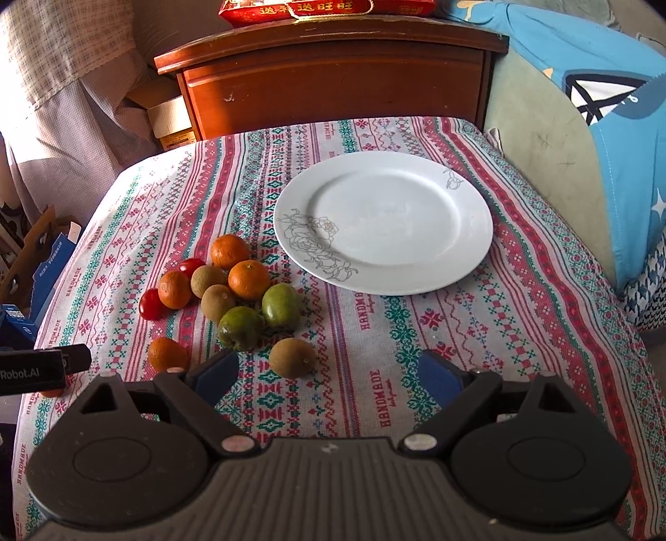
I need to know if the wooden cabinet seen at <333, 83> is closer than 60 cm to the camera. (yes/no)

Yes.

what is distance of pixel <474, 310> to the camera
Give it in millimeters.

Around 212 mm.

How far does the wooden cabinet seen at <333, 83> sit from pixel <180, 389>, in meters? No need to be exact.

Around 0.41 m.

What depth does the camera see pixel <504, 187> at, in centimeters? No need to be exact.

Around 29 cm.

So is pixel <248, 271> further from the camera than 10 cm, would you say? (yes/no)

Yes.

